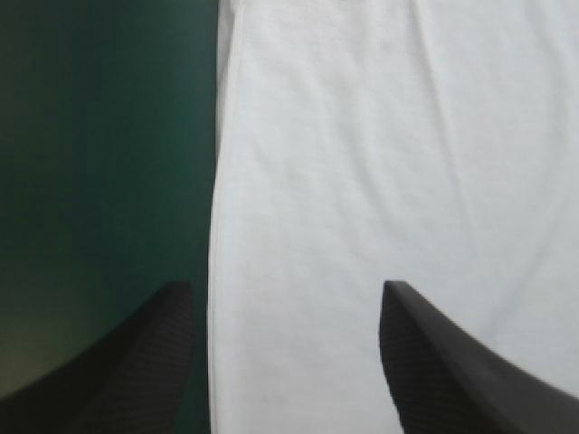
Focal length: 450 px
**Camera-to-spot at pixel (145,100) range in centimetres? Reply in plain English.**
In this image, the depth of the spot at pixel (145,100) is roughly 26.1 cm.

**Along the viewing direction, how far away is the spot at pixel (555,175) in centimetres? Reply in plain English.**
The spot at pixel (555,175) lies at roughly 28.4 cm from the camera.

**The spot at pixel (197,355) is how far from the camera in centimetres? Reply in plain English.**
Looking through the camera, the spot at pixel (197,355) is about 23.1 cm away.

**Kindly provide the distance between the spot at pixel (145,100) and the spot at pixel (152,224). Measure in centimetres. Reply in plain English.**
The straight-line distance between the spot at pixel (145,100) and the spot at pixel (152,224) is 7.4 cm.

**What distance is the spot at pixel (397,171) from the camera at in centimetres? Reply in plain English.**
The distance from the camera to the spot at pixel (397,171) is 27.1 cm.

